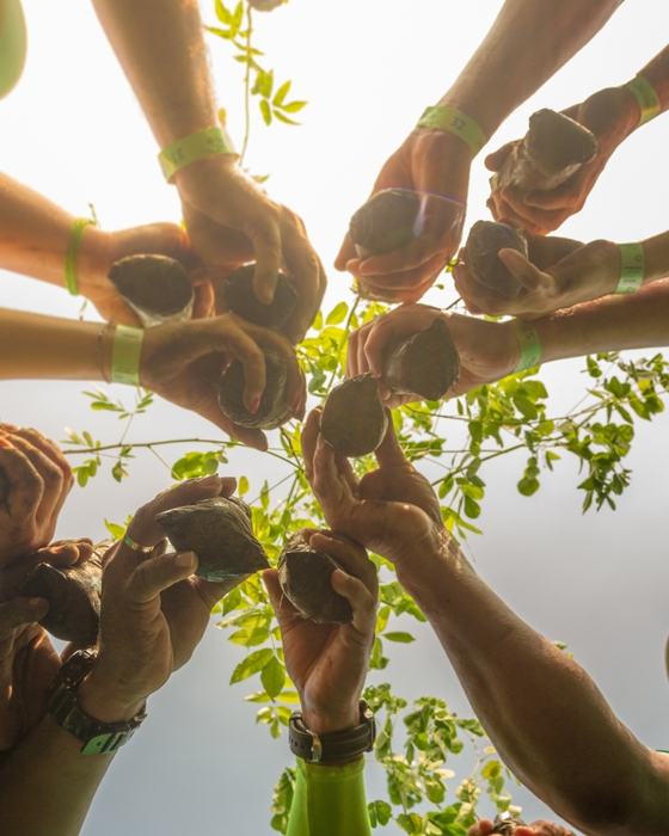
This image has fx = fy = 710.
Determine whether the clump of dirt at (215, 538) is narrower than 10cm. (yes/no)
yes

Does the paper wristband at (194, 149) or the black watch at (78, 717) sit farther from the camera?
the paper wristband

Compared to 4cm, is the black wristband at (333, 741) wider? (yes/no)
no

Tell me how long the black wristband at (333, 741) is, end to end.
6.6cm

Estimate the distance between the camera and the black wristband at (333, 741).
54.1cm

